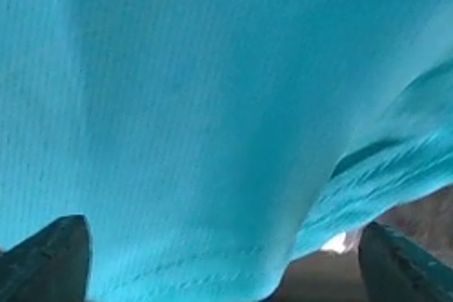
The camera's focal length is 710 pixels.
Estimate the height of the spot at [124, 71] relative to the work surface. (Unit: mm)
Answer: 0 millimetres
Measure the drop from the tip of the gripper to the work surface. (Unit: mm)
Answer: 17 millimetres
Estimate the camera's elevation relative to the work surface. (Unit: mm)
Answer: 131 millimetres
